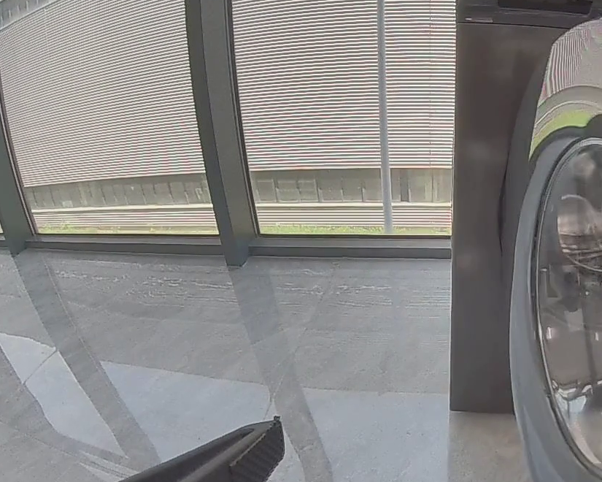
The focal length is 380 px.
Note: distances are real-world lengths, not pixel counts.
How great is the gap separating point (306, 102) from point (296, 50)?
0.176 m

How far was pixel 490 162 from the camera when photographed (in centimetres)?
45.0

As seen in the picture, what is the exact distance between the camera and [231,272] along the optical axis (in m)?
1.438

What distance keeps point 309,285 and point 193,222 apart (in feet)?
2.154

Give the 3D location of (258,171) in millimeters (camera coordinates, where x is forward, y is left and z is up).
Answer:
(1465, 163, 253)

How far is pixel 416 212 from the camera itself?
1312mm

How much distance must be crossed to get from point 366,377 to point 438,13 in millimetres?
1052

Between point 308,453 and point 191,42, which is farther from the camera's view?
point 191,42

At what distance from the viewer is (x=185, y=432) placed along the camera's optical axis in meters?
0.807

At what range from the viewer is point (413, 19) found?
103.5cm

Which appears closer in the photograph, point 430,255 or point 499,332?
point 499,332

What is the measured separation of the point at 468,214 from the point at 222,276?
107.2 cm

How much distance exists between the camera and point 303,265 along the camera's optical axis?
1390 millimetres

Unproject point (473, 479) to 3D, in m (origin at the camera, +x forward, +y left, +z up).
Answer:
(0.553, -0.269, -0.427)

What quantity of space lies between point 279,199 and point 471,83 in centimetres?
110.2

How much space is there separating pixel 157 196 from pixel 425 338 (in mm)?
1259

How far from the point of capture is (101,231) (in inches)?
73.63

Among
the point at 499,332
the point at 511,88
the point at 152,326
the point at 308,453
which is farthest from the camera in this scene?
the point at 152,326

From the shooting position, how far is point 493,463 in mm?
566

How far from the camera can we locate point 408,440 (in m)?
0.670

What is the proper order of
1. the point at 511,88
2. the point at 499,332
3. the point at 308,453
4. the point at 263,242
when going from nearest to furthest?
the point at 511,88 → the point at 499,332 → the point at 308,453 → the point at 263,242

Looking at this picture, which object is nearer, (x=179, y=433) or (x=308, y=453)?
(x=308, y=453)

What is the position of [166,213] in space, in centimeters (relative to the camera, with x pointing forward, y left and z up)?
(169.4, 58.1, 11.2)
